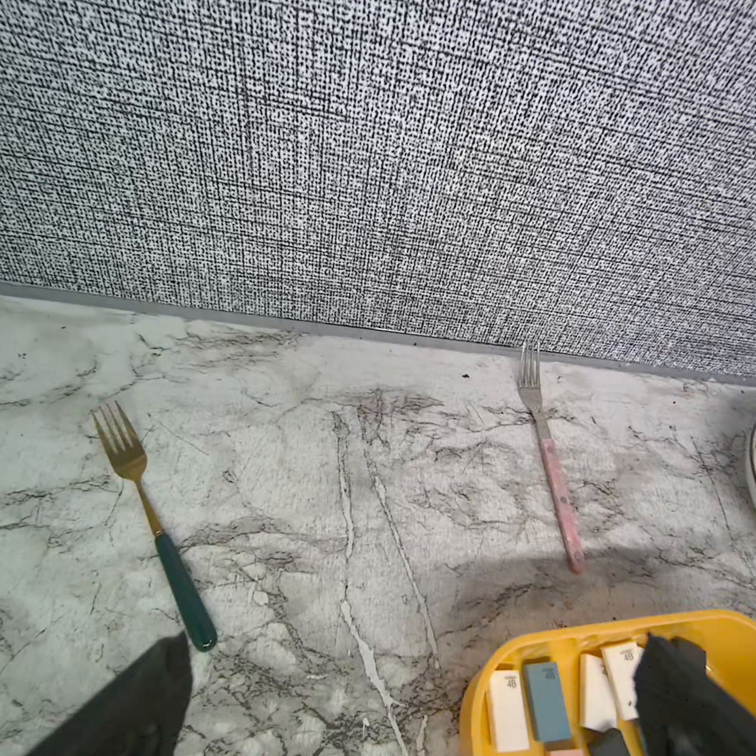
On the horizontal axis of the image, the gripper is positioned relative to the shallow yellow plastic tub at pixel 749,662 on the left.
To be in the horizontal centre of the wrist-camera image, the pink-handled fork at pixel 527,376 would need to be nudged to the left.
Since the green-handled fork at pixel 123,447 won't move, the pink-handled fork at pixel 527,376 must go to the left in the image to meet it.
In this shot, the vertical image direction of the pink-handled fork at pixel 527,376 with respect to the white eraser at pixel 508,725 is up.
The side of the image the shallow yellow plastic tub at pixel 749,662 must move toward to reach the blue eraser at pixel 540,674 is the left.
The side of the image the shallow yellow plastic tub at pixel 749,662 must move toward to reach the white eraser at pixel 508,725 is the left.
